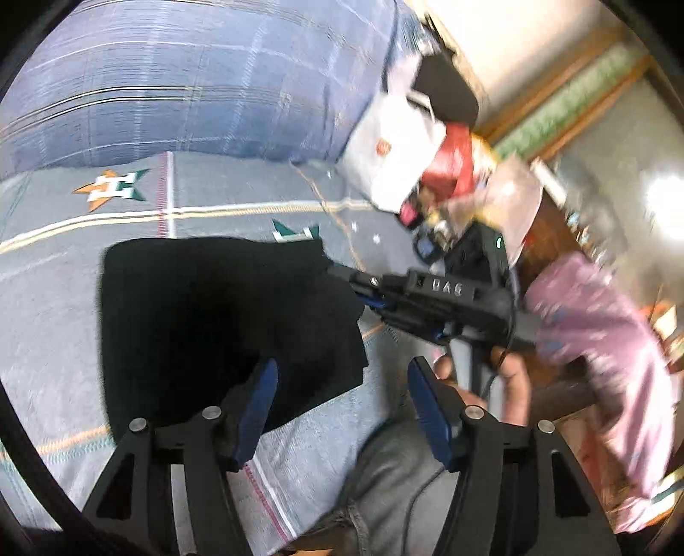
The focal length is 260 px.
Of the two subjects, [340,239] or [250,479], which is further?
[340,239]

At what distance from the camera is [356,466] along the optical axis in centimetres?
24.2

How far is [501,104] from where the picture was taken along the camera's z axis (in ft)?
3.37

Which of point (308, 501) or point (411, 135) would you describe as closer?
point (308, 501)

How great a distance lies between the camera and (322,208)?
400mm

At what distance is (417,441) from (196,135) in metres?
0.52

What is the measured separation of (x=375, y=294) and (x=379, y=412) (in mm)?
145

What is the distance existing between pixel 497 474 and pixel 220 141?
0.50 meters

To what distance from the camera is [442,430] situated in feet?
0.23

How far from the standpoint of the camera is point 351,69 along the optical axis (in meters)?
0.38

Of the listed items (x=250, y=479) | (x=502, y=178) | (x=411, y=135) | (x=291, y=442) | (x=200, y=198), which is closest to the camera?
(x=250, y=479)

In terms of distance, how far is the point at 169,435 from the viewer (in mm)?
61

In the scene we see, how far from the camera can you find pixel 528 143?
3.106 feet

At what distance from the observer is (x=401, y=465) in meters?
0.22

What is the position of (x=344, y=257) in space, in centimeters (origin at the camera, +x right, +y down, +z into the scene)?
(0.5, -5.1, 36.6)

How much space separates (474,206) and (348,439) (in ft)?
1.71

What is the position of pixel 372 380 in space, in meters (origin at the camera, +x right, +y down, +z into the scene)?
(0.037, 0.103, 0.302)
